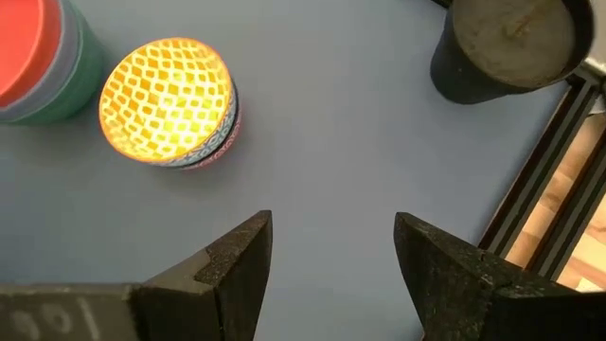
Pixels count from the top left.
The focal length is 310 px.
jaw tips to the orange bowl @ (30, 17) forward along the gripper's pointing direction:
18.1 centimeters
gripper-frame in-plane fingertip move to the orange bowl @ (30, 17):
23.6 centimeters left / 8.6 centimeters up
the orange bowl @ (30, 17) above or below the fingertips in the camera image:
above
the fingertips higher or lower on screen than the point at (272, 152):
lower
